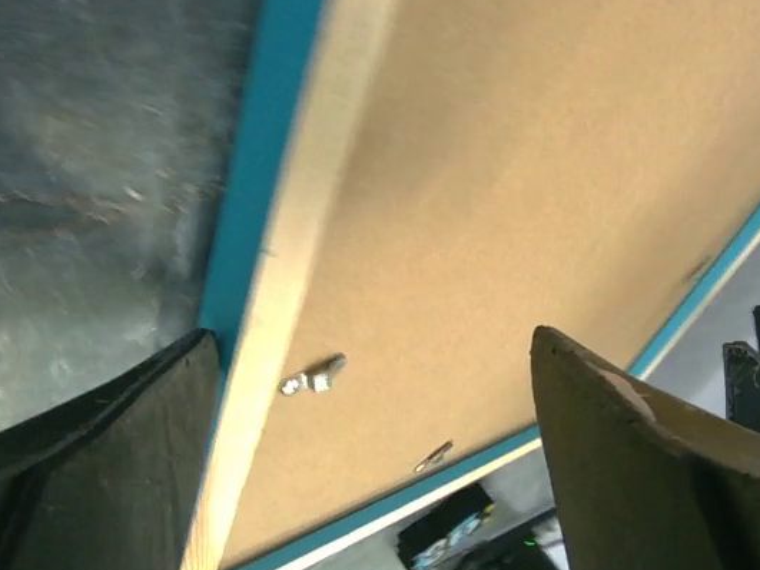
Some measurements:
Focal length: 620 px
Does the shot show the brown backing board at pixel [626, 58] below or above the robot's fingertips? above
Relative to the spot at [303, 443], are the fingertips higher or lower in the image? higher
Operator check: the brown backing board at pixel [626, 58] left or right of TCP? right
